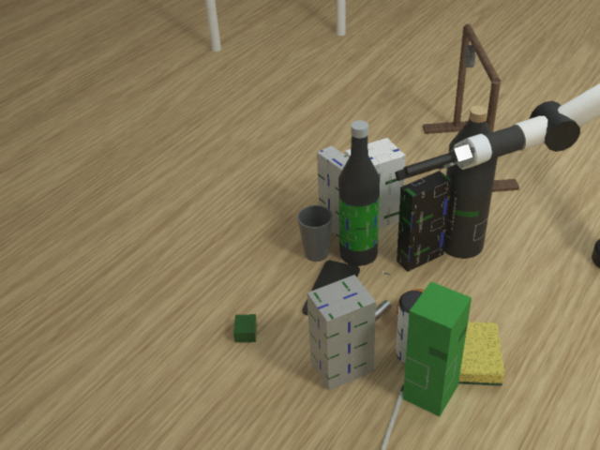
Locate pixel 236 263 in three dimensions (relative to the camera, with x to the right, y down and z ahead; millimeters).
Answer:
(-126, 77, 1443)

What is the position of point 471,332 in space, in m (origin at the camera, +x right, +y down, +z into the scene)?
(0.293, 0.184, 1.242)

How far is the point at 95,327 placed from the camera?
4.366ft

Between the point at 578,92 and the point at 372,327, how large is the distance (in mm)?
1075

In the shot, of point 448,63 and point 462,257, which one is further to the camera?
point 448,63

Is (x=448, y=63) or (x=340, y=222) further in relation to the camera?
(x=448, y=63)

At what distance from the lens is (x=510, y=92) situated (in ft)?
6.21

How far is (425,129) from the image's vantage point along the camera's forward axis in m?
1.76

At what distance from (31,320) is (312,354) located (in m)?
0.54

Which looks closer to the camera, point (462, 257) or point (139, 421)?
point (139, 421)

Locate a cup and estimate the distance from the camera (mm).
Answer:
[315, 235], 1382 mm

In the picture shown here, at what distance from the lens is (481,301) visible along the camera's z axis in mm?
1336

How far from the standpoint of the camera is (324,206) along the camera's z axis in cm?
148.3

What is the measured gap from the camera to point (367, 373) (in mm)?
1220

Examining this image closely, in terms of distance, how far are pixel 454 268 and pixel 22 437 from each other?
823mm

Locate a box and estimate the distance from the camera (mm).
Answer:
(423, 220), 1337 mm

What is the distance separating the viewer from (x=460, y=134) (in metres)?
1.29

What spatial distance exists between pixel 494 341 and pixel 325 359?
0.970 feet

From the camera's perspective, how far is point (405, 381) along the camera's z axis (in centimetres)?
114.6
